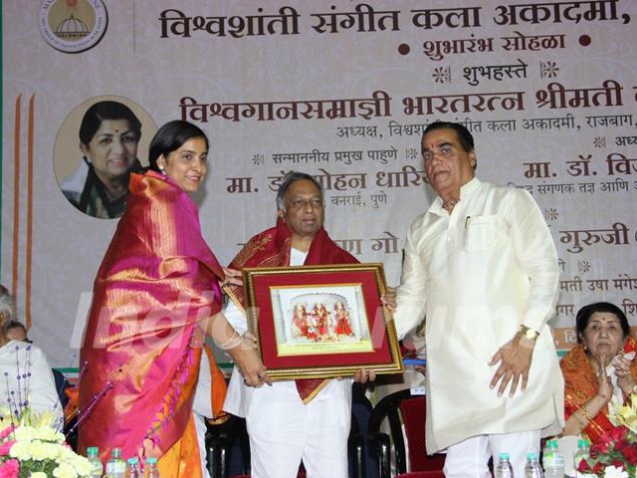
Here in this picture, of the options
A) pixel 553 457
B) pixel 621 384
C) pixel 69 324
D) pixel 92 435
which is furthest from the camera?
pixel 69 324

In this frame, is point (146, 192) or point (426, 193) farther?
point (426, 193)

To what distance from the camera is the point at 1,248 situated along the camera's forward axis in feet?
21.7

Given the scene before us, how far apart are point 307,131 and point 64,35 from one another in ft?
6.38

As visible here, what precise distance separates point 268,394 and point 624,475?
6.23 feet

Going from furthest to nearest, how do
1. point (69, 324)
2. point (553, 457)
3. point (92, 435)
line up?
point (69, 324) → point (92, 435) → point (553, 457)

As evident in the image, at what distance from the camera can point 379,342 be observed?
411 centimetres

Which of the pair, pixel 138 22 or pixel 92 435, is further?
pixel 138 22

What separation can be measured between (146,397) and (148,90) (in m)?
3.66

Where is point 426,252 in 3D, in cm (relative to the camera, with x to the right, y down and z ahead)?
(47, 6, 403)

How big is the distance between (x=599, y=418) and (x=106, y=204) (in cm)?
391

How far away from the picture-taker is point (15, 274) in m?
6.59

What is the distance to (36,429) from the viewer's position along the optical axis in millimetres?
2508

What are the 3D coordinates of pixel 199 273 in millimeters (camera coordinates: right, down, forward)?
(-484, 140, 3761)

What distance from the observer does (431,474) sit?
13.6 feet

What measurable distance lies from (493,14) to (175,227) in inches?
155

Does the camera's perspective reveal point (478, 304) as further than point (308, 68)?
No

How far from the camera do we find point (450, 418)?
3.73m

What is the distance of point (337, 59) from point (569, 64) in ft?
5.52

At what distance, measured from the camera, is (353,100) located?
6.69 m

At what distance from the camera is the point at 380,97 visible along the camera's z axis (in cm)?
668

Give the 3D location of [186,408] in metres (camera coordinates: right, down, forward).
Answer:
(-0.53, 0.68, 3.71)

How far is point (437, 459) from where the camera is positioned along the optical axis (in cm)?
443
